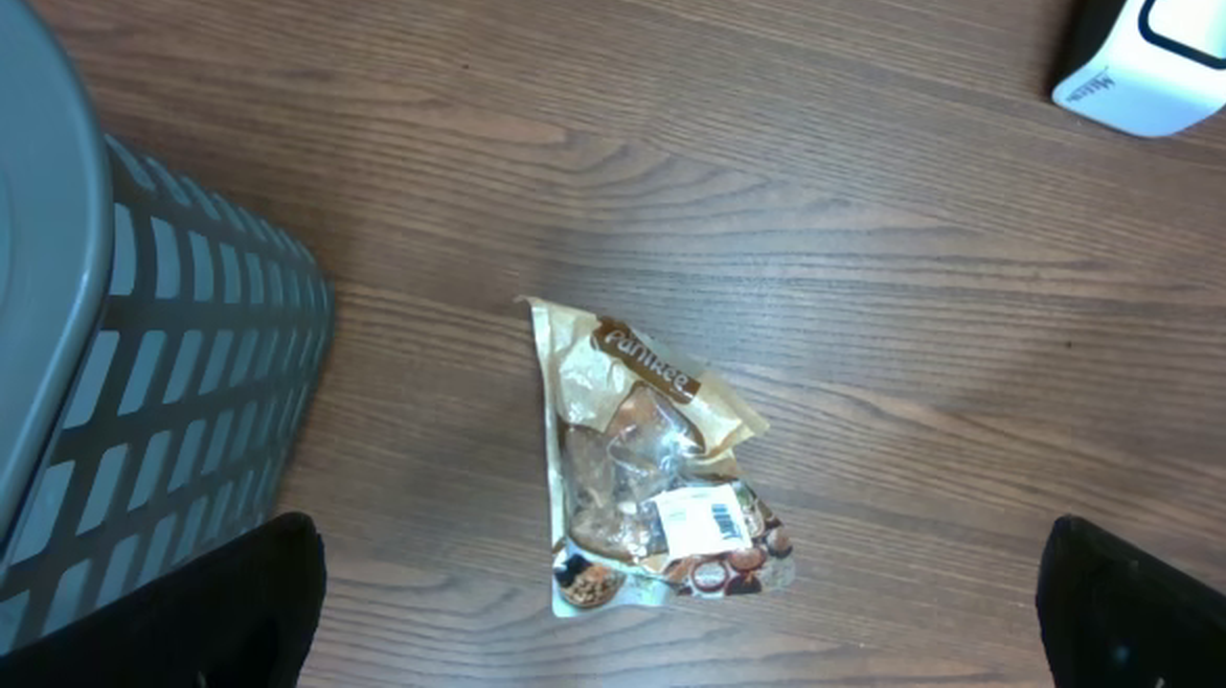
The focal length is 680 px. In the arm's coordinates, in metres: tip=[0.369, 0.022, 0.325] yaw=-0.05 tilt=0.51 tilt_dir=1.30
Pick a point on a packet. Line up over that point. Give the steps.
Packet: pixel (666, 532)
Where the gripper would land: (607, 388)
Gap right in the picture ≈ 0.038 m
Gap up in the picture ≈ -0.089 m
Picture right, in the arm's axes = (cos(yaw), sin(yaw)) = (cos(-0.05), sin(-0.05)) = (0.999, -0.050)
Picture up, in the arm's axes = (-sin(yaw), cos(yaw)) = (0.050, 0.999)
Move = gap right × picture right + gap up × picture up = 0.038 × (0.999, -0.050) + (-0.089) × (0.050, 0.999) = (0.034, -0.091) m
New position = tip + move = (0.369, 0.022) + (0.034, -0.091) = (0.403, -0.069) m
Length of the move = √(0.034² + (-0.091)²) = 0.097 m
Already lined up (within 0.02 m)? 0.097 ≥ 0.02, so no
